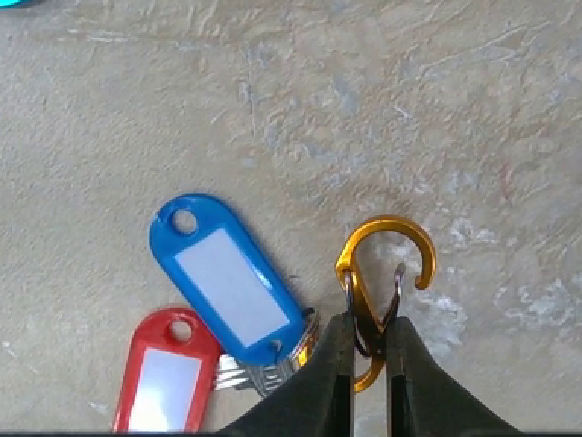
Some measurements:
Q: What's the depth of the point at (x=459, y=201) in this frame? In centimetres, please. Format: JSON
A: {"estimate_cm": 14.9}
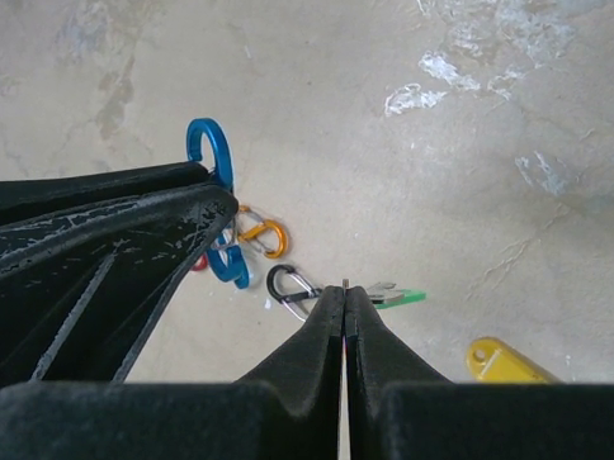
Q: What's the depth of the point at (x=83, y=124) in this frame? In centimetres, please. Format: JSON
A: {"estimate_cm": 43.6}
